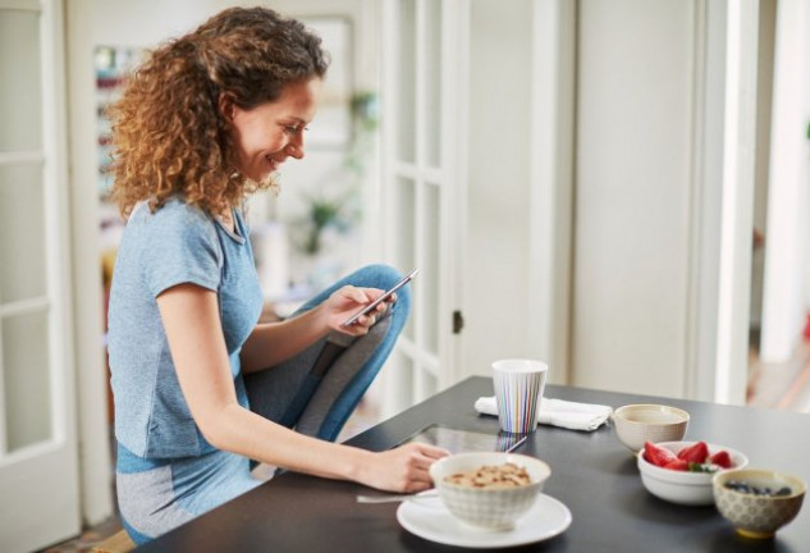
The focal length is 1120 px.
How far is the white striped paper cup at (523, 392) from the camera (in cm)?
186.4
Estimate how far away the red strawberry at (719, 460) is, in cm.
156.2
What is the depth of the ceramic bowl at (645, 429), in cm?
174.8
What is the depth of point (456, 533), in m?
1.43
